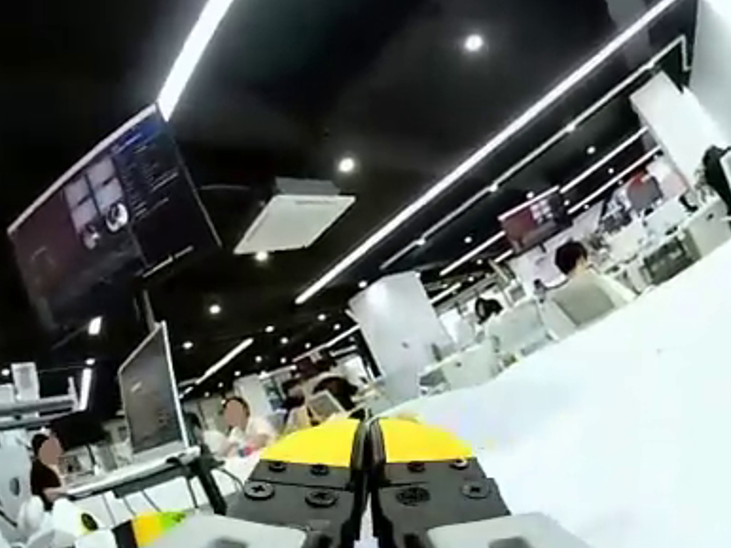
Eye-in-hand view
camera range to the point at <438, 317> (meters) = 5.3
estimated depth of the point at <67, 74> (meters) = 1.7
depth at the point at <521, 82> (meters) = 3.6
depth reading for the point at <690, 131> (meters) = 3.8
the point at <125, 93> depth (meters) = 2.1
range the point at <125, 93> to the point at <690, 131> (meters) = 6.3
